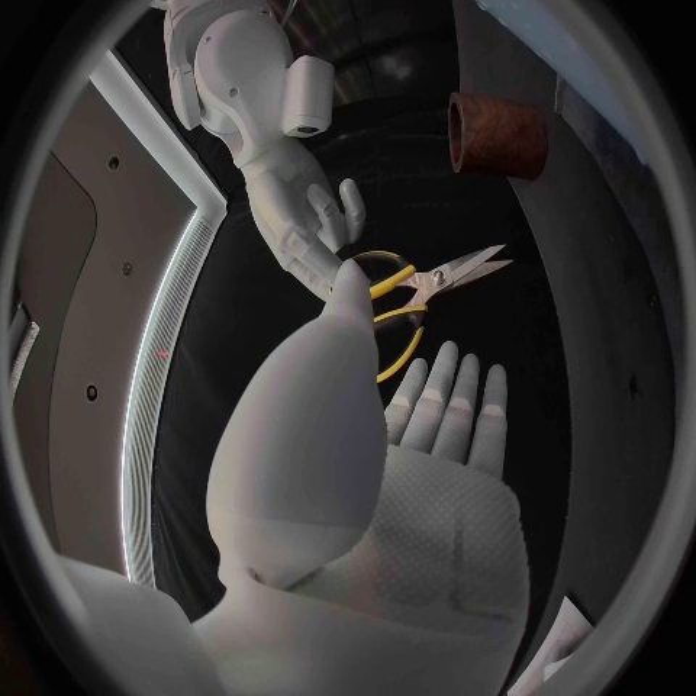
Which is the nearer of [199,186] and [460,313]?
[460,313]

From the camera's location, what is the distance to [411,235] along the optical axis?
590 mm

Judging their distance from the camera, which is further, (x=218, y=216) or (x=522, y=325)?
(x=218, y=216)

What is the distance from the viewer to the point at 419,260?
21.89 inches

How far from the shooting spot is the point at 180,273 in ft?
3.20

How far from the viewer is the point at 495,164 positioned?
152 mm

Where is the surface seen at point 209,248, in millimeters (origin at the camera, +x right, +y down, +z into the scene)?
(-1016, -576, 1138)

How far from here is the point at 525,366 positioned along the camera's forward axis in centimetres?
37.5

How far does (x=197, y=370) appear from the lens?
82.6 cm

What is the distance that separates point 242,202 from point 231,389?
1.10m

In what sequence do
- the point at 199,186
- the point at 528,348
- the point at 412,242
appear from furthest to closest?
the point at 199,186 → the point at 412,242 → the point at 528,348

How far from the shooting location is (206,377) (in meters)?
0.79

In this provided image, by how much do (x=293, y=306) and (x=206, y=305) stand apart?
26.59 inches

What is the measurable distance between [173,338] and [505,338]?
1.62m

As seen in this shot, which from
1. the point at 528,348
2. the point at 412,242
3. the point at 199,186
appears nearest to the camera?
the point at 528,348

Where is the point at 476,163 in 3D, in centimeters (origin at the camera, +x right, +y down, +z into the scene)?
(14.3, -16.9, 16.0)

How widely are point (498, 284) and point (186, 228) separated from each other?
1669mm

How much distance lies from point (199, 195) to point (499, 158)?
5.317 feet

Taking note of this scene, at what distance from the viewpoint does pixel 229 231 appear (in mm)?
1085

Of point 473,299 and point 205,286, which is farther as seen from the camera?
point 205,286

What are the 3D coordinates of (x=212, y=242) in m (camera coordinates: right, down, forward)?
(-1.003, -0.614, 1.148)

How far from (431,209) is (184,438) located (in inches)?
52.97

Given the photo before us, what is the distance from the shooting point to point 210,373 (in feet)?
2.56
